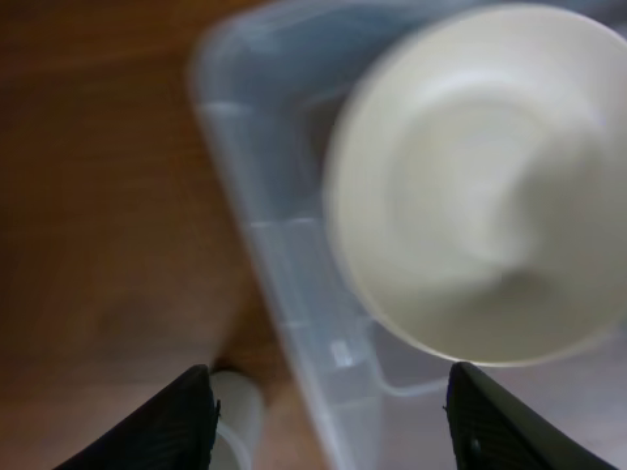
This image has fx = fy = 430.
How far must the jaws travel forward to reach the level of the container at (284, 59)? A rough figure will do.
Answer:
17 cm from the fingertips.
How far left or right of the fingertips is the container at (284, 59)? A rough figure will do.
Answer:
About 3 cm left.
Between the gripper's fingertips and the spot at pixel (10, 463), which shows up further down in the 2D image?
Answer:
The spot at pixel (10, 463) is further down in the 2D image.
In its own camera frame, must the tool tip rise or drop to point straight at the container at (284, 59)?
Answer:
Should be up.
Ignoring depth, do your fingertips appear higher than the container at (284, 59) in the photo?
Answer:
No.
